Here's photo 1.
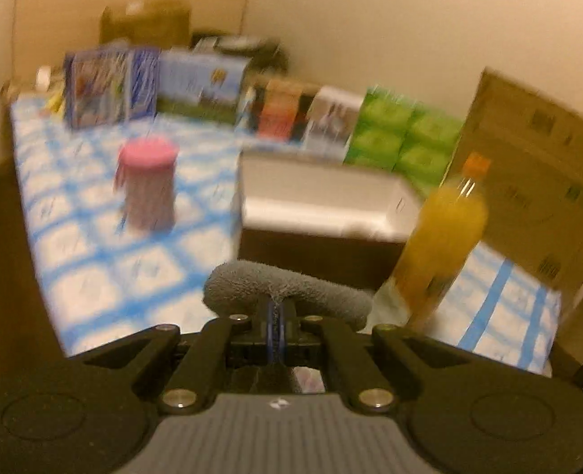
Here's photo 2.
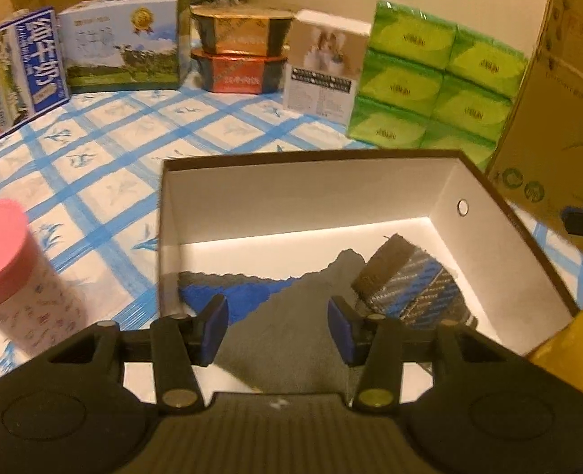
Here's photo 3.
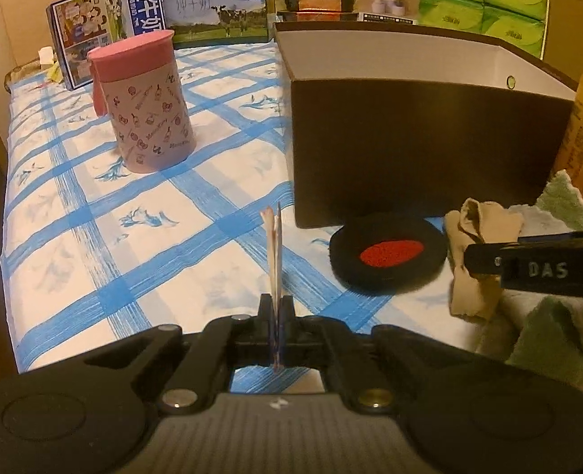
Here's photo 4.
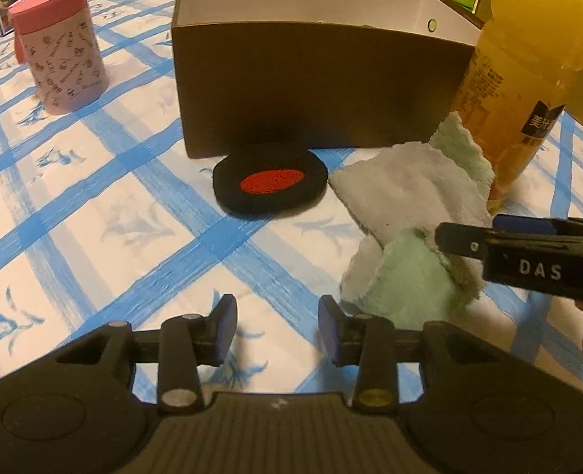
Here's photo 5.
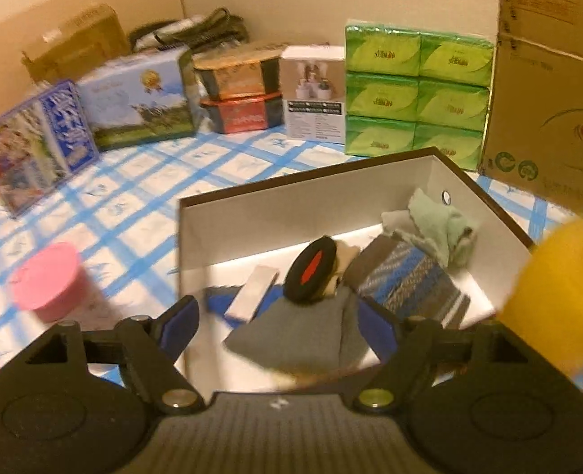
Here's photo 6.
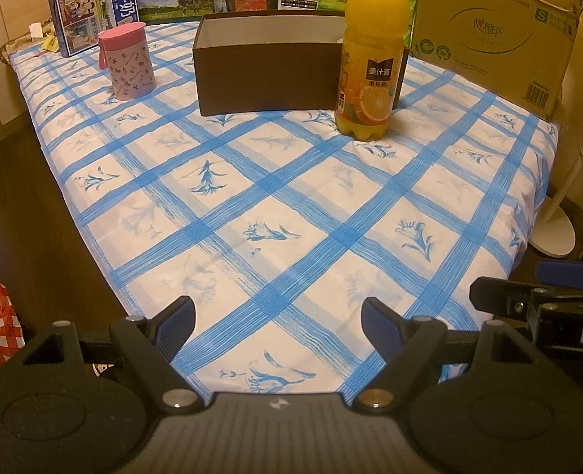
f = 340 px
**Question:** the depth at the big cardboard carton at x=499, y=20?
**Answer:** 525mm

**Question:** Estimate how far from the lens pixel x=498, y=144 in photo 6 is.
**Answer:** 503mm

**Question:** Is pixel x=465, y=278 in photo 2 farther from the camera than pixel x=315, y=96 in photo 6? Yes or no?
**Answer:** no

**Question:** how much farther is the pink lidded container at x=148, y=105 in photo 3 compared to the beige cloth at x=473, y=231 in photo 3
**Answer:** 72mm

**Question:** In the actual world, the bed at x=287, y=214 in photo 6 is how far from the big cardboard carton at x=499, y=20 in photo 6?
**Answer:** 672mm

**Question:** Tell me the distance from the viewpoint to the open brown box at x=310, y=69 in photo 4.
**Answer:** 217mm

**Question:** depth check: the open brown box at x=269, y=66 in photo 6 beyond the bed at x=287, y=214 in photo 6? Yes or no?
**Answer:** yes

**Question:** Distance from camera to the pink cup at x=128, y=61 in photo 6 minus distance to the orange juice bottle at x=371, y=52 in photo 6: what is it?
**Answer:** 112mm

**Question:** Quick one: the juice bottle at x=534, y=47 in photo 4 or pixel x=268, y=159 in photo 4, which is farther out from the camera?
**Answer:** pixel x=268, y=159 in photo 4

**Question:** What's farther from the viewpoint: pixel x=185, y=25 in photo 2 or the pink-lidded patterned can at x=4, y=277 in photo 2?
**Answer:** pixel x=185, y=25 in photo 2

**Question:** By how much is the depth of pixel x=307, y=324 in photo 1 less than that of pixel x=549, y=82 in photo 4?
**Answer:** 51mm

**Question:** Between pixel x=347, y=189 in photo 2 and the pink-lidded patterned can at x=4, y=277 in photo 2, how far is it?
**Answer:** 338mm

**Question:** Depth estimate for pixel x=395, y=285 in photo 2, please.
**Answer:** 304mm

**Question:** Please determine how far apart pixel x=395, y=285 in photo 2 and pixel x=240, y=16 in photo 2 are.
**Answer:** 538mm

